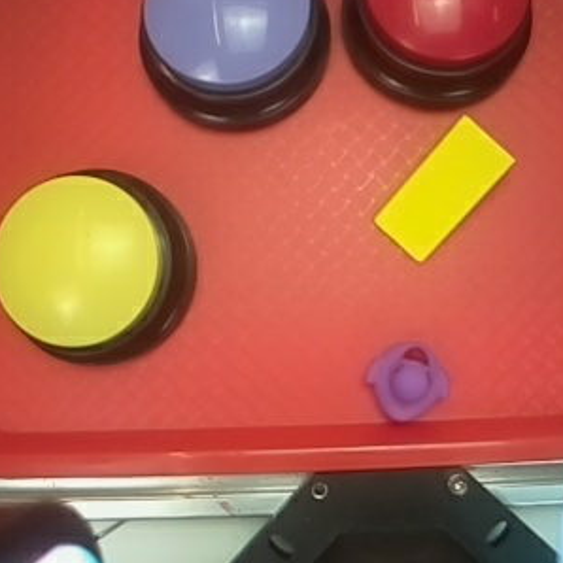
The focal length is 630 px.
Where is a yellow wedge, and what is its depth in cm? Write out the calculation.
Pixel: (444, 187)
Edges: (395, 243), (490, 138)
Span in the image = sqrt((490 - 395)**2 + (243 - 138)**2) = 142 px
Actual span ~ 6.2 cm
Depth = focal length * actual span / span in the image = 630 * 6.2 / 142 = 27.5 cm
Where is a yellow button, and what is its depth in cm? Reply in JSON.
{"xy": [80, 263], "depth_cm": 24.9}
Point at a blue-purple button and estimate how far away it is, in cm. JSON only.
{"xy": [231, 16], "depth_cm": 25.8}
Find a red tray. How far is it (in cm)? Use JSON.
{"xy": [16, 80], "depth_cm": 29.0}
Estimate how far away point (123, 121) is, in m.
0.291
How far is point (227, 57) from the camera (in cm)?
26.0
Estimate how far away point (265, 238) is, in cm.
29.0
